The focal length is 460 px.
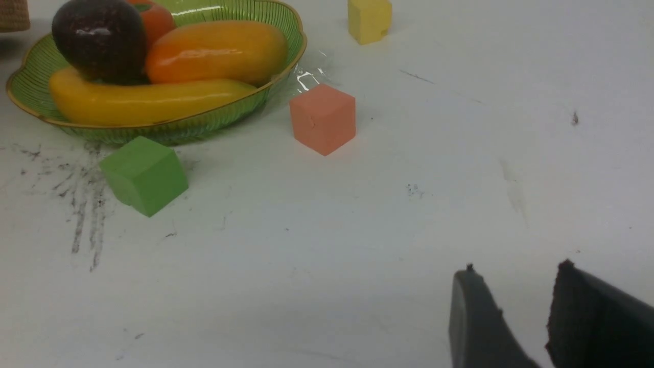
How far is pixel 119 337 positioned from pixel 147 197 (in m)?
0.092

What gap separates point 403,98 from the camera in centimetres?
39.6

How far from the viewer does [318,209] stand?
0.308m

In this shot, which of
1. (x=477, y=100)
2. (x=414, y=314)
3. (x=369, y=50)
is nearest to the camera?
(x=414, y=314)

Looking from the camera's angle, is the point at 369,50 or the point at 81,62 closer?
the point at 81,62

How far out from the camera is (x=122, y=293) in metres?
0.271

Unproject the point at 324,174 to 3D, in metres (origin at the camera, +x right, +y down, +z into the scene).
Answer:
(-0.009, -0.013, 0.333)

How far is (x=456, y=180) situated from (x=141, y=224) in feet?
0.702

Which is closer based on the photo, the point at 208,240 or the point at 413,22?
the point at 208,240

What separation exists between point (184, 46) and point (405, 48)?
0.693ft

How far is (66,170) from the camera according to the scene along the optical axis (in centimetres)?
35.4

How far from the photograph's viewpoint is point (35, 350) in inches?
9.80

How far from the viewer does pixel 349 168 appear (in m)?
0.336

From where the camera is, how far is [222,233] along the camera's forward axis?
299 millimetres

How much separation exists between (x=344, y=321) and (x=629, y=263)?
6.42 inches

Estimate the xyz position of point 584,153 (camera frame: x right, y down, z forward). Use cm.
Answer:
(17.5, -2.8, 33.0)

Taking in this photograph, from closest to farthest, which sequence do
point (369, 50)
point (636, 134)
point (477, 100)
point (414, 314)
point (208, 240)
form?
point (414, 314), point (208, 240), point (636, 134), point (477, 100), point (369, 50)

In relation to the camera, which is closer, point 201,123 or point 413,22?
point 201,123

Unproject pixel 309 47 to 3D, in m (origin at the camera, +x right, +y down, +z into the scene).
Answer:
(-0.028, -0.149, 0.477)

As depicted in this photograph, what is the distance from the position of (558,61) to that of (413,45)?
13.4 cm

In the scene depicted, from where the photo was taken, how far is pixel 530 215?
29.2 cm

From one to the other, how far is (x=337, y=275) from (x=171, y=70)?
0.221 metres

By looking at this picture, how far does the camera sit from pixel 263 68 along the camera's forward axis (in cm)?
38.2
